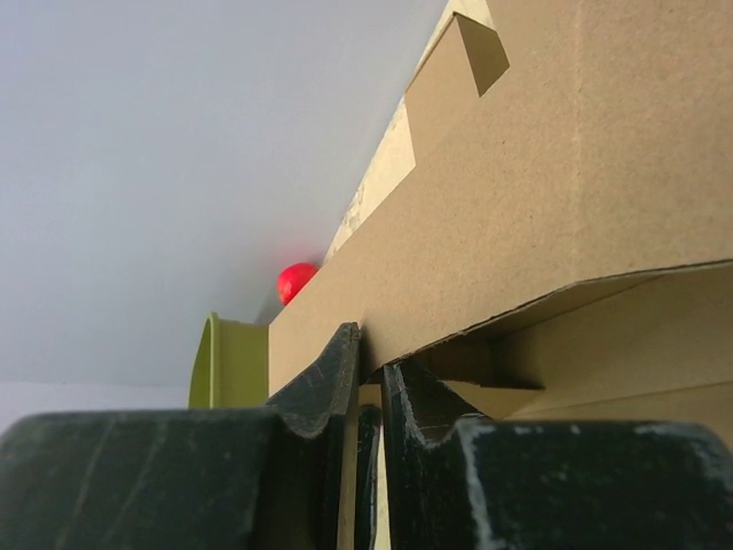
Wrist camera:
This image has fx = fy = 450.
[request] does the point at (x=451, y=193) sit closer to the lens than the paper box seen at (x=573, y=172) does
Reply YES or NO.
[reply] NO
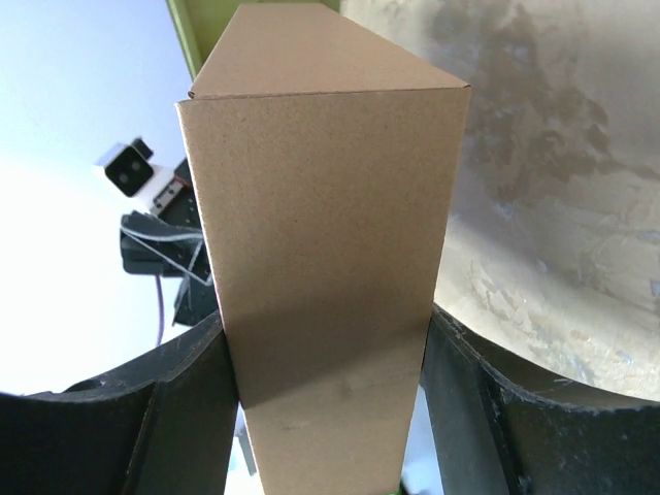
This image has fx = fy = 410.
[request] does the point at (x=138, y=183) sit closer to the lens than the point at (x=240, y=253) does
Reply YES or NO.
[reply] NO
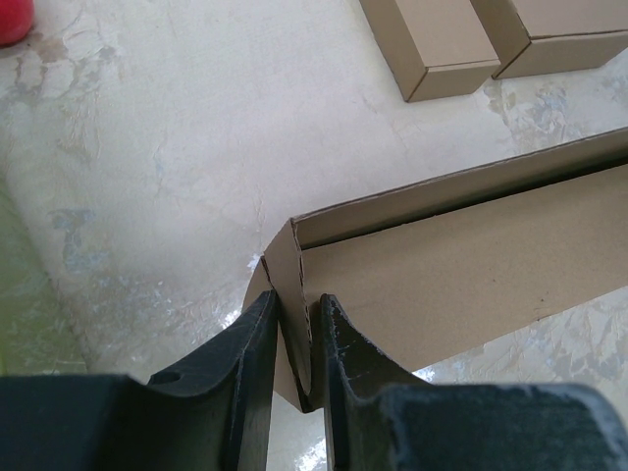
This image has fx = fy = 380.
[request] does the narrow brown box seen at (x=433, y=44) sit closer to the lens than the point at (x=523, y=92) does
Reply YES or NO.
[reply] YES
